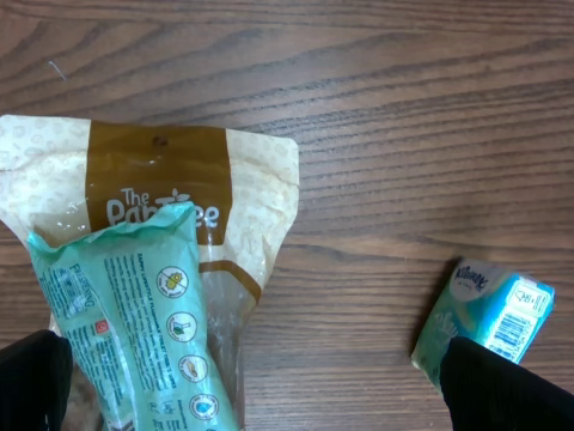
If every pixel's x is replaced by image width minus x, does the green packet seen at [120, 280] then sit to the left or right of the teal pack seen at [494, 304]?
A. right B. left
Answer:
A
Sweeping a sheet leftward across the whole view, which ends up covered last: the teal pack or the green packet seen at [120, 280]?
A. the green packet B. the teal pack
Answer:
A
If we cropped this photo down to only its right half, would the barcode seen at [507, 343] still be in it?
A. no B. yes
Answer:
B
